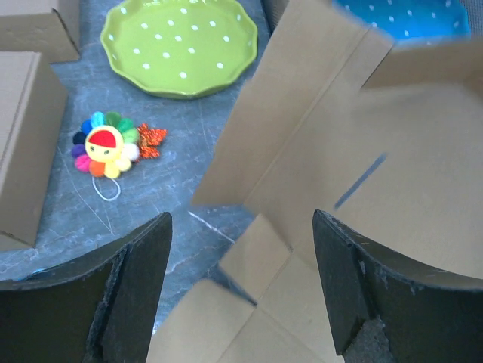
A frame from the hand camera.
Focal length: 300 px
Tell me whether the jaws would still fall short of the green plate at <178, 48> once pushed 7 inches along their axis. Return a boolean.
true
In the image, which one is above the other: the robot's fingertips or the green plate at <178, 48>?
the green plate at <178, 48>
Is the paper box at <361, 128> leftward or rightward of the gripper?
right
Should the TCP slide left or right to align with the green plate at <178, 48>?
left
